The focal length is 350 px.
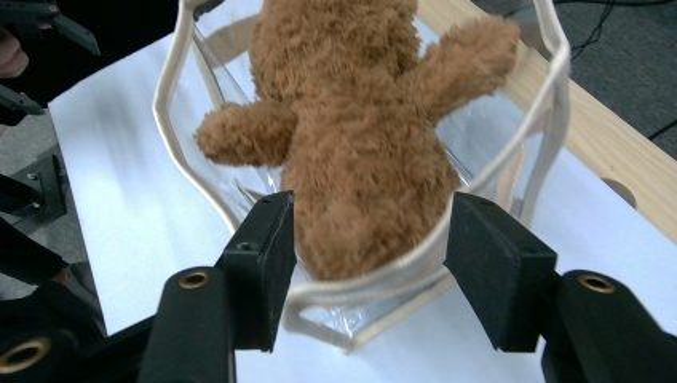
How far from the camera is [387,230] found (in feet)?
0.591

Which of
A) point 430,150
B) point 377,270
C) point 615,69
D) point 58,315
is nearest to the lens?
point 377,270

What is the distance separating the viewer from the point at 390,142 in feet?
0.657

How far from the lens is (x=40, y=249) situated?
56.4cm

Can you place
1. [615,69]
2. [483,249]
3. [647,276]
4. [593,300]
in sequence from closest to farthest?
1. [593,300]
2. [483,249]
3. [647,276]
4. [615,69]

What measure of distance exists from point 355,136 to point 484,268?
13.3cm

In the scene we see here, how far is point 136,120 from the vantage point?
0.472m

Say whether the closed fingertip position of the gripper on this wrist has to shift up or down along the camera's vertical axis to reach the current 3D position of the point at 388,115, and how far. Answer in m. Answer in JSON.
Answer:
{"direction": "up", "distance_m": 0.055}

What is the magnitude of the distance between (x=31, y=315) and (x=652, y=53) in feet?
5.672

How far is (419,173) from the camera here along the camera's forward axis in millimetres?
197

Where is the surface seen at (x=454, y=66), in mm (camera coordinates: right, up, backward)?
(71, 77, -211)

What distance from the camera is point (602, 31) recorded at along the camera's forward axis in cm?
121.9

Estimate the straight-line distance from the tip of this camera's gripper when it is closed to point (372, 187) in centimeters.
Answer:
7.9

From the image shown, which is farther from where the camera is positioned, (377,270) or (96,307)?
(96,307)

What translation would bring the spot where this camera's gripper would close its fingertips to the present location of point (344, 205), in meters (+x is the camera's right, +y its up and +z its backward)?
(-0.006, 0.002, -0.072)

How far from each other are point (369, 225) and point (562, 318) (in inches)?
4.66

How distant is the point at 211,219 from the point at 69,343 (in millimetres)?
348

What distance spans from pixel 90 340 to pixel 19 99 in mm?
299

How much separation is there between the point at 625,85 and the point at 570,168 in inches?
43.35

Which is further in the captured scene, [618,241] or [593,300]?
[618,241]

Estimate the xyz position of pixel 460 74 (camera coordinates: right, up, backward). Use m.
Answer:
(0.075, 0.072, -0.210)

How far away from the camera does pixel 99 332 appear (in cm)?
45.0

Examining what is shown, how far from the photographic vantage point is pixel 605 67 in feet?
3.801

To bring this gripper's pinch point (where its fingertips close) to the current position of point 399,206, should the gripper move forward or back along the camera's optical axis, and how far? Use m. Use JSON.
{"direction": "forward", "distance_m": 0.075}

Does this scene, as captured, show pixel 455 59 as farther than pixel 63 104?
No

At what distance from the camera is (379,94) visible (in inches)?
8.47

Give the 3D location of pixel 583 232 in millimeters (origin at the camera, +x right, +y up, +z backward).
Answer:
(226, -37, -316)
